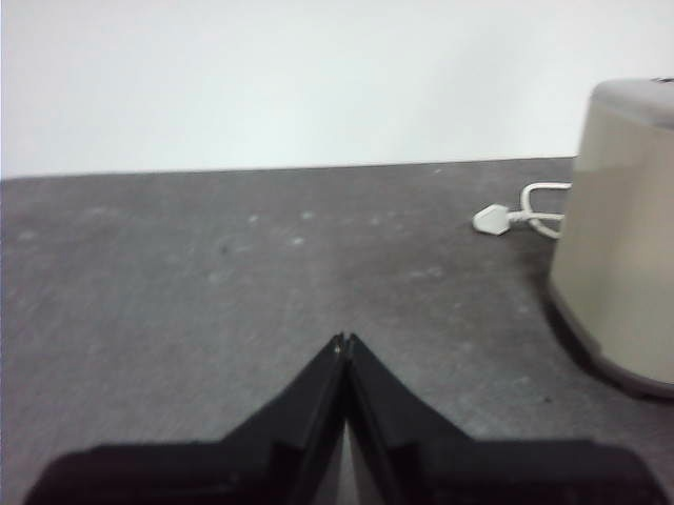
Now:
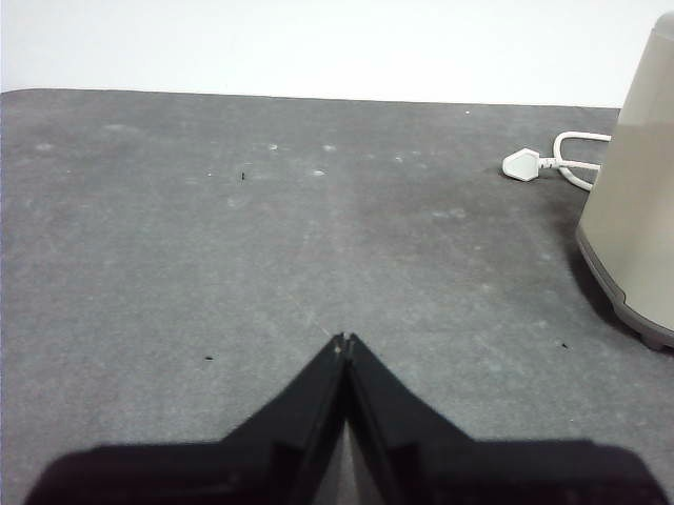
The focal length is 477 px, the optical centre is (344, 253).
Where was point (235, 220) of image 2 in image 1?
[218, 295]
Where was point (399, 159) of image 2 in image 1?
[376, 221]
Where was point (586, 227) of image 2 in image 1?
[556, 276]
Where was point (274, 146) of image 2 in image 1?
[254, 218]
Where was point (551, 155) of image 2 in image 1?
[519, 207]
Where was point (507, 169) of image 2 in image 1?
[478, 225]
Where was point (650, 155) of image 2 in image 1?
[604, 211]
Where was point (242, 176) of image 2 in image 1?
[224, 250]
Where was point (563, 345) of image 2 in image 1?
[547, 400]
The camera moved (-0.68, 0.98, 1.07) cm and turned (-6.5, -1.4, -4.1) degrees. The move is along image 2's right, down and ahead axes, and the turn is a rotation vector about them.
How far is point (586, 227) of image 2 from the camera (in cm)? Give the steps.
Same point in image 1: (556, 276)
Lens distortion: small
With the camera's turn undone = (556, 276) rotated by (6.5, 1.4, 4.1) degrees = (570, 238)
Shift in x = 570 - 586 = -16 px
Pixels from centre = 570 - 344 = 226 px
Depth = (focal length * move right - pixels from centre * move ahead) / shift = (477 * (-0.68) - 226 * 1.07) / (-16) = (-324.36 - 241.82) / (-16) = -566.18 / (-16) = 35.4 cm
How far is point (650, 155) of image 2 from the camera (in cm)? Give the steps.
Same point in image 1: (604, 211)
Lens distortion: small
With the camera's turn undone = (604, 211) rotated by (6.5, 1.4, 4.1) degrees = (628, 175)
Shift in x = 628 - 650 = -22 px
Pixels from centre = 628 - 344 = 284 px
Depth = (focal length * move right - pixels from centre * move ahead) / shift = (477 * (-0.68) - 284 * 1.07) / (-22) = (-324.36 - 303.88) / (-22) = -628.24 / (-22) = 28.6 cm
